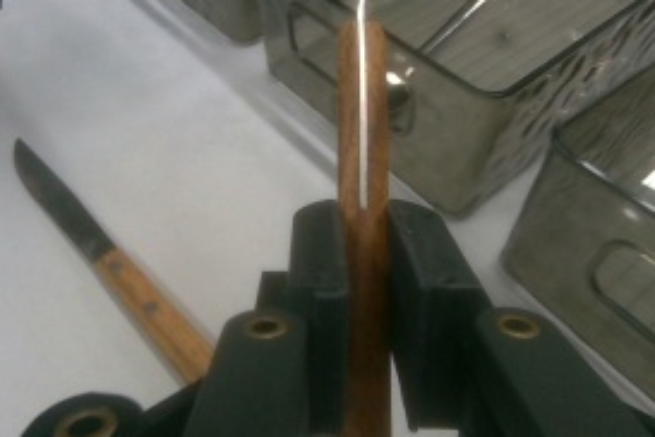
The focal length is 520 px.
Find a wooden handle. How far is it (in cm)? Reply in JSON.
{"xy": [169, 332], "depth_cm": 20.1}
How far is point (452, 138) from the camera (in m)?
0.206
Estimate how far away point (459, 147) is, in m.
0.207
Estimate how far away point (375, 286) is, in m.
0.091
